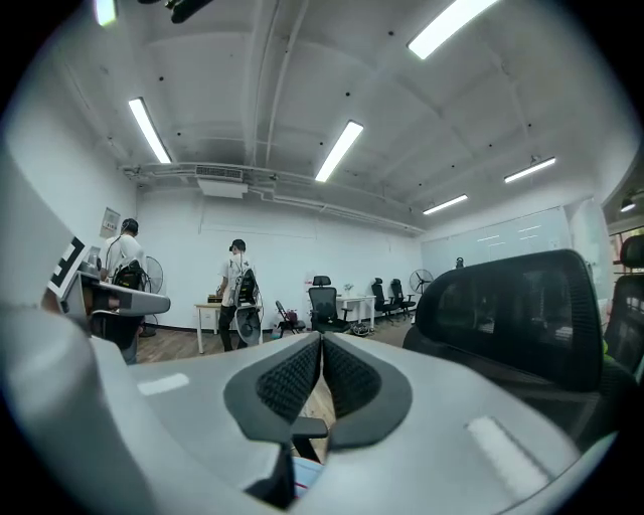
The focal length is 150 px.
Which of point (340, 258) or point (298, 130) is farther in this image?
point (340, 258)

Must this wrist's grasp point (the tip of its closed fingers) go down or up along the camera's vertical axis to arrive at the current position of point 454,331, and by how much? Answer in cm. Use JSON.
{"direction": "down", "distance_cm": 9.6}

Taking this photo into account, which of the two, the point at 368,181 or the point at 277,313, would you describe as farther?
the point at 368,181

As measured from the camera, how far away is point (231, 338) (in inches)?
96.55

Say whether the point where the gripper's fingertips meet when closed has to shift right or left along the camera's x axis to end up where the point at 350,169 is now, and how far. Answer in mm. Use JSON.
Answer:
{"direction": "right", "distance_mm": 744}

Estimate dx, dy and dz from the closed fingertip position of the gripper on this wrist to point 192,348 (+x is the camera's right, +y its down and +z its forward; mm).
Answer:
(-2106, 1441, 1735)

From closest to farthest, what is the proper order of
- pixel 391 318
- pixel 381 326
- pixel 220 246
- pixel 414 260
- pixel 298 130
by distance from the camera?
pixel 298 130
pixel 220 246
pixel 381 326
pixel 391 318
pixel 414 260

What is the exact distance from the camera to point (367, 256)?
428.2 cm

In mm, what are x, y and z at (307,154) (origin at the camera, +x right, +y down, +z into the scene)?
(-282, -2217, 2867)

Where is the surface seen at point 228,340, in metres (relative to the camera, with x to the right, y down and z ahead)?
(-1.257, 1.130, 1.752)

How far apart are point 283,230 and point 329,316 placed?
2170mm

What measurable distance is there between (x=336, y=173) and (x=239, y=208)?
8.197 feet

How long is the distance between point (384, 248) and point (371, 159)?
267.3 cm

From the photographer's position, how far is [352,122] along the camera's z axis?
1.379 meters

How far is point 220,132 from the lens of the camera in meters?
1.866

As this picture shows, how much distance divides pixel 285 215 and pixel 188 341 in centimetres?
333.8

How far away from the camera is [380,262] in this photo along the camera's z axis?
4450mm

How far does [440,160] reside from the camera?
268.8 centimetres

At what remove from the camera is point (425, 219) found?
4.794 m

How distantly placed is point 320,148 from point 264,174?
1283mm

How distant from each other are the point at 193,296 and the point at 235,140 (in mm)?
3155

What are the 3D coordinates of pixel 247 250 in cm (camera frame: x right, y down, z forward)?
(-160.2, -15.8, 311.8)

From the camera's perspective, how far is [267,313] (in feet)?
10.062

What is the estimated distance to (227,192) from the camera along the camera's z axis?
107.68 inches

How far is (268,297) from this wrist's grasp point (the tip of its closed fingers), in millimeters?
3327

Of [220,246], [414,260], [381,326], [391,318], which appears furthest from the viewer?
[414,260]

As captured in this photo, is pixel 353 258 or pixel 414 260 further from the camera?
pixel 414 260
